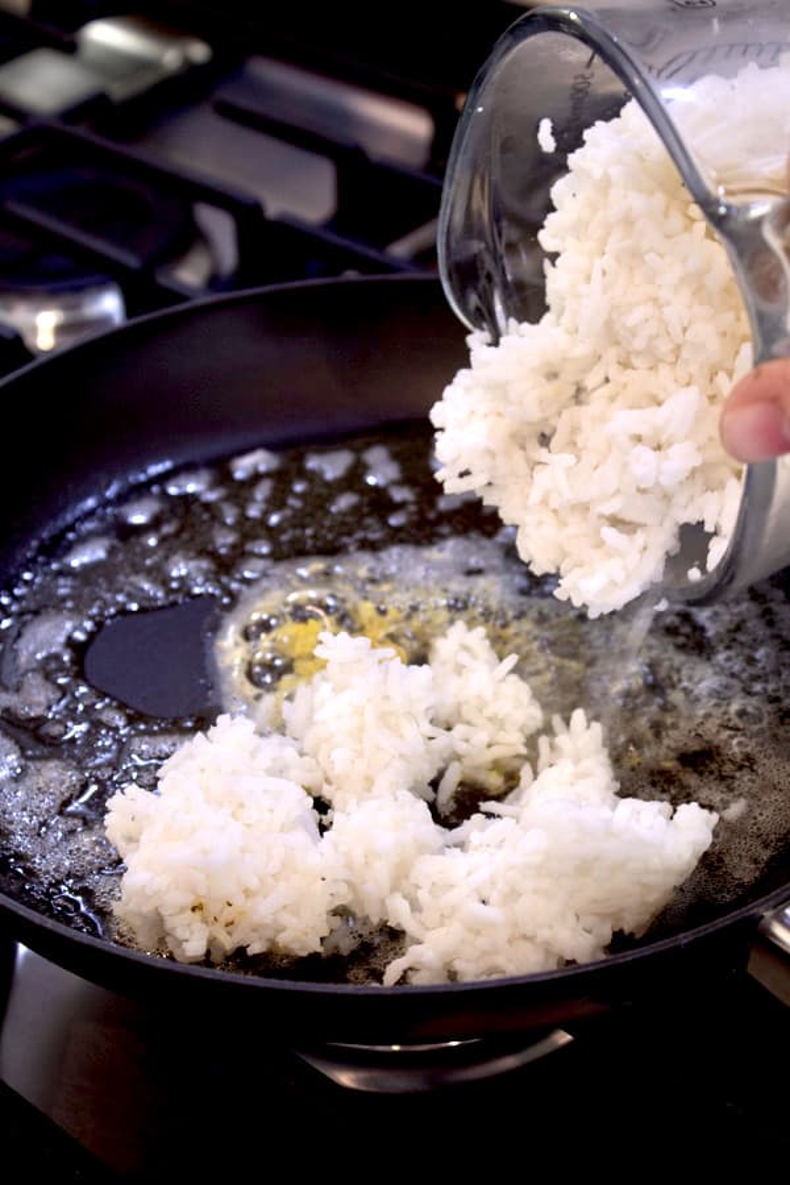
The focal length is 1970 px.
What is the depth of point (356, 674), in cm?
54.9
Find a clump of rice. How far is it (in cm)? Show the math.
Position in the image: (391, 823)
Opposite edges: (107, 823), (712, 823)
Span in pixels = 712 − 107 = 605 px
True span ≈ 15.5 cm
Distance from the camera = focal length × true span / span in pixels = 1970 × 15.5 / 605 = 50.5 cm
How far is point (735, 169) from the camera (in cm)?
44.9
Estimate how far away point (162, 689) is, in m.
0.582
